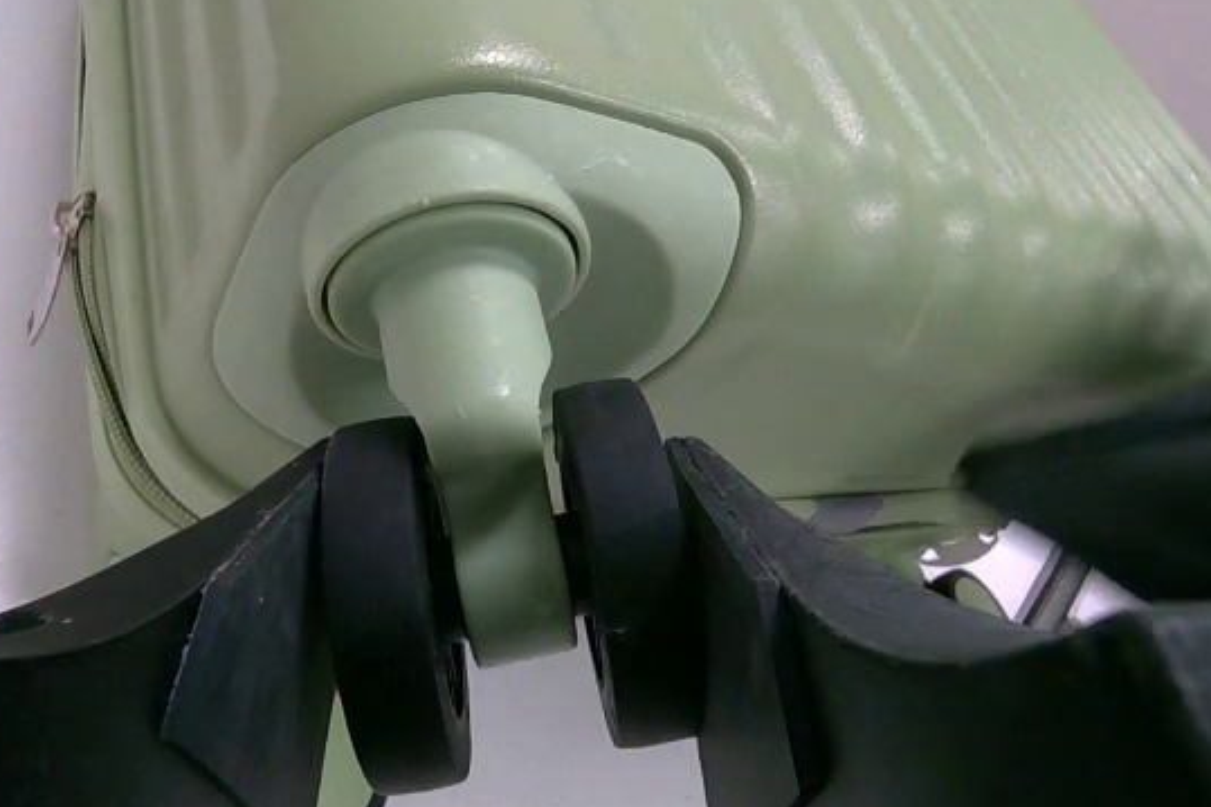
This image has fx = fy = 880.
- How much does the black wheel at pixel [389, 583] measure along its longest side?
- 5.0 centimetres
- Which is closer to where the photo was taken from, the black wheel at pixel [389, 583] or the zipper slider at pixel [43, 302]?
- the black wheel
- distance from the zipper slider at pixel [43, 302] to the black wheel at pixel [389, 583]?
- 27.6 centimetres
